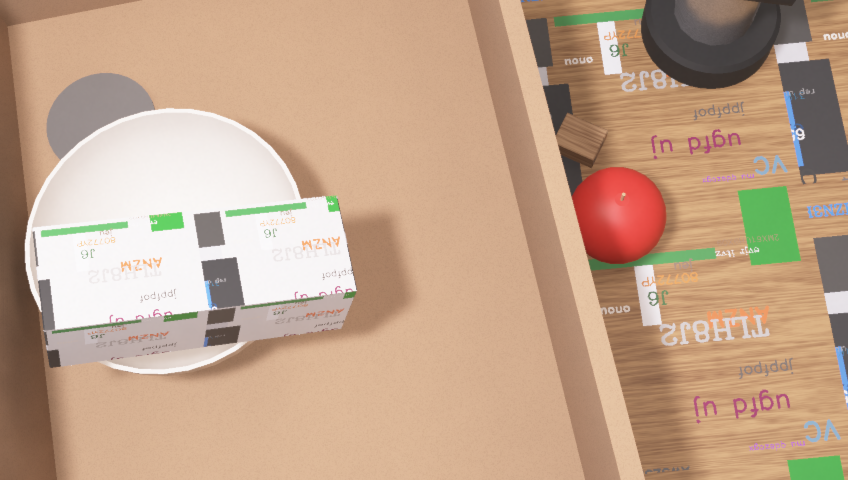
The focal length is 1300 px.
Question: Say which is more distant from the camera: the box at (192, 279) or the block at (580, 140). Use a full sentence.
Answer: Of the box at (192, 279) and the block at (580, 140), the more remote from the camera is the block.

Question: Which lies at a shorter distance from the camera: the spot at pixel (85, 278) or the spot at pixel (504, 315)? Use a full sentence.
Answer: Of the two, the spot at pixel (85, 278) and the spot at pixel (504, 315), the one nearest the camera is the spot at pixel (85, 278).

Question: Judge whether the spot at pixel (332, 385) lies more than 200 cm away from the camera.
Answer: No

Question: Between the spot at pixel (458, 428) and the block at (580, 140), what's the distance in cm? Use a full sentence.
Answer: The vector from the spot at pixel (458, 428) to the block at (580, 140) has a length of 24.0 cm.

Question: What depth would a depth sensor at the camera report for the spot at pixel (669, 269) in cm? Use a full sentence.
Answer: From where the picture was taken, the spot at pixel (669, 269) is about 97.9 cm away.

Question: Looking at this photo, what's the depth of the spot at pixel (421, 140) in cm? Use a full sentence.
Answer: The z-distance from the camera to the spot at pixel (421, 140) is 101.7 cm.

